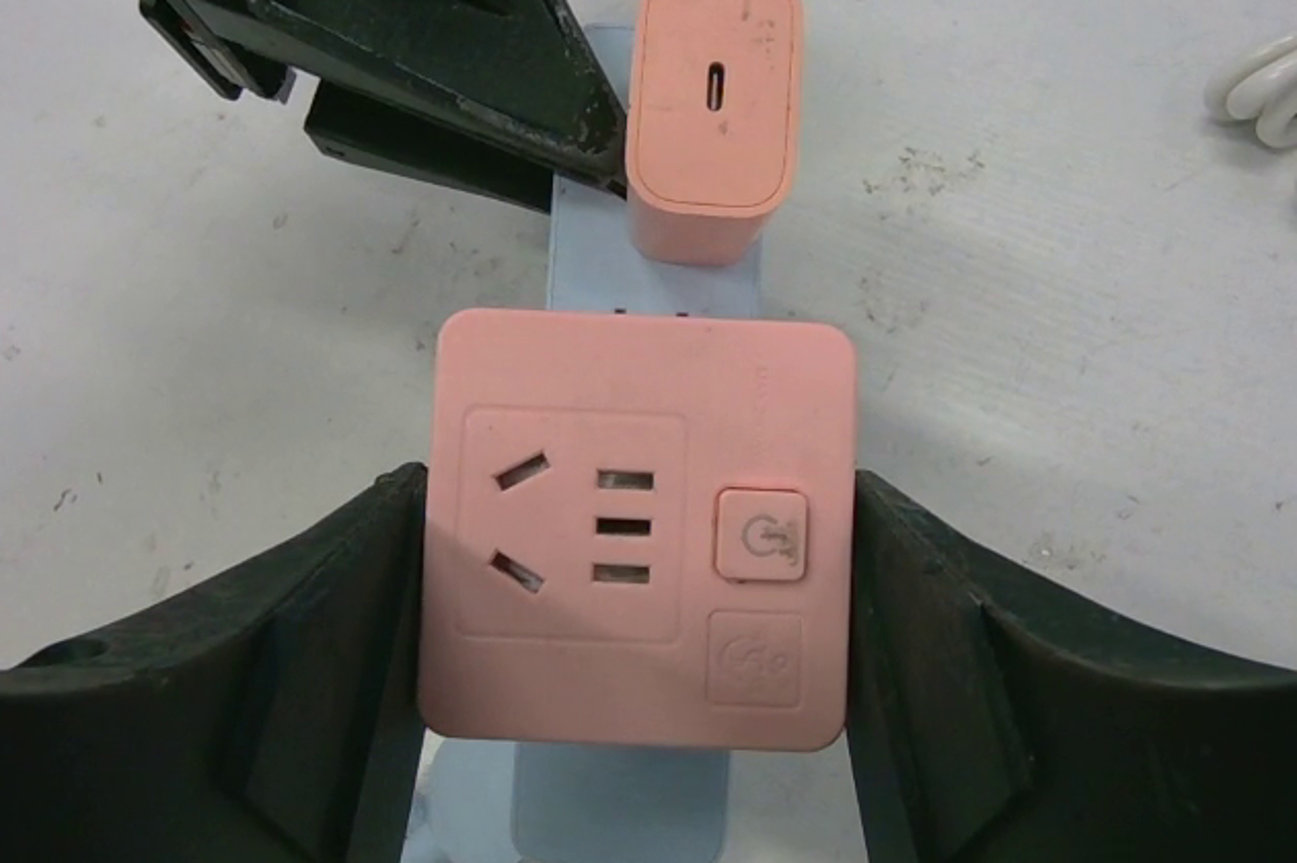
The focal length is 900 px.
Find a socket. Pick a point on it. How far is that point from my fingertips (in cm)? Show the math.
Where the fingertips would meet: at (634, 484), depth ≈ 14.9 cm
Socket: at (638, 518), depth ≈ 12.2 cm
Forward = object depth − fingertip depth = 12.2 − 14.9 = -2.7 cm
Right of the fingertips ≈ 0.1 cm
Down from the fingertips ≈ 0.1 cm
Distance = √(forward² + right² + down²) = √((-2.7)² + 0.1² + 0.1²) = 2.7 cm
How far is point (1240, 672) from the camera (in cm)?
6.4
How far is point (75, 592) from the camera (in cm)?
30.8
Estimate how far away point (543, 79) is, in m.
0.173
